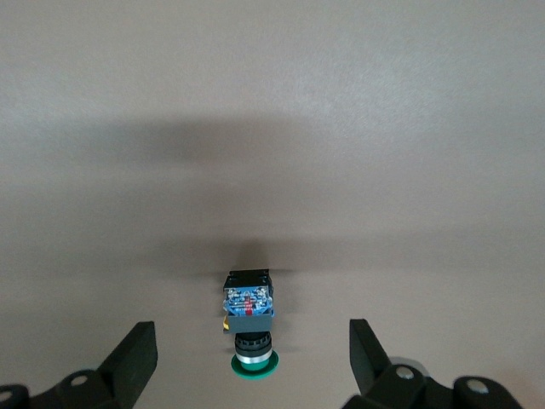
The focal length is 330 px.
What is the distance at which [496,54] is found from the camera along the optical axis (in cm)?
22.0

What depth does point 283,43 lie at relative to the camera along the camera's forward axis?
22.1cm

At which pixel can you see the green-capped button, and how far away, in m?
[249, 319], 0.245 m

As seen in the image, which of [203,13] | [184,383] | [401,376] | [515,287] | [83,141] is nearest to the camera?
[401,376]

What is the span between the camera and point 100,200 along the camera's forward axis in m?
0.252

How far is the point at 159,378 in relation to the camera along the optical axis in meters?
0.294

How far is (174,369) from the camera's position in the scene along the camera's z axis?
0.292 m

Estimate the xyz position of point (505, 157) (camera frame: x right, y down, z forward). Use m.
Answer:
(0.168, -0.035, 0.238)

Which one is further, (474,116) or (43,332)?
(43,332)

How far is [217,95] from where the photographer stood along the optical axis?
0.757 ft

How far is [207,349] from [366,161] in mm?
207

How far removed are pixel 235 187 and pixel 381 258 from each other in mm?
127

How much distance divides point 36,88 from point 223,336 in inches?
9.36

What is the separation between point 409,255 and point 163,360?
0.229 meters

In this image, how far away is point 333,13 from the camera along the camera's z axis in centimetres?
21.6

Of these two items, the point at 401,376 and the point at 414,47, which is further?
the point at 414,47

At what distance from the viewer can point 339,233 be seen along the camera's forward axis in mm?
256

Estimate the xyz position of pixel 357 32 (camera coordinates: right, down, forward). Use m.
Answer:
(0.055, -0.115, 0.218)
